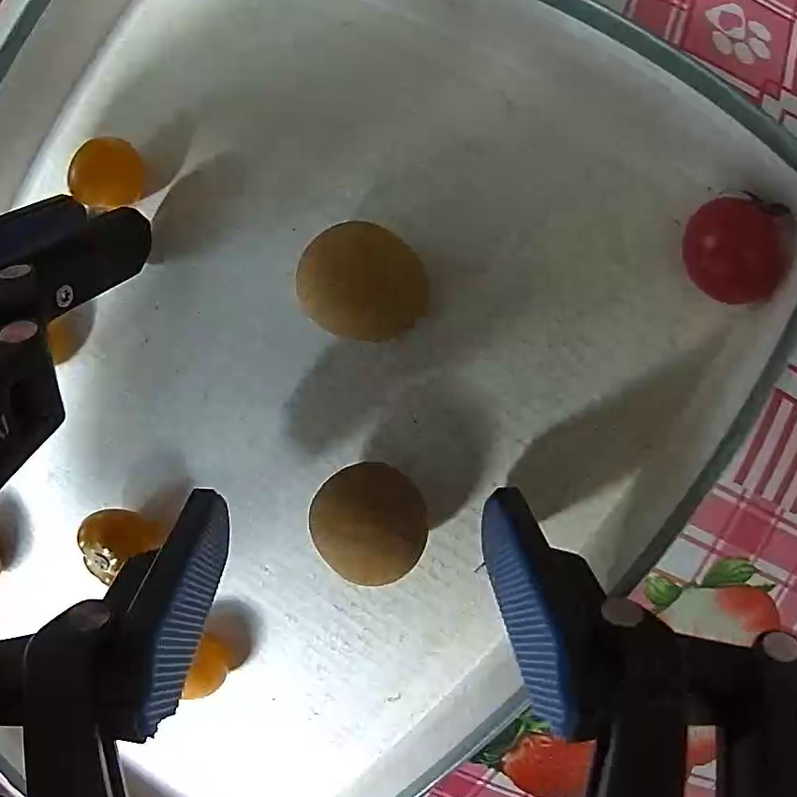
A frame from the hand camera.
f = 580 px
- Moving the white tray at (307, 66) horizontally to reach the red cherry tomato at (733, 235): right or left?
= right
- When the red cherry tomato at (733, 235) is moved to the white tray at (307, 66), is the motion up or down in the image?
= up
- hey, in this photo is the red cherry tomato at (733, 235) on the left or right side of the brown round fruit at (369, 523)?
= right
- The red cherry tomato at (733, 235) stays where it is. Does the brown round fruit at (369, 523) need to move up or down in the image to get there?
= up
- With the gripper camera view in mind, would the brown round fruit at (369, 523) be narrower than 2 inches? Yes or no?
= Yes.
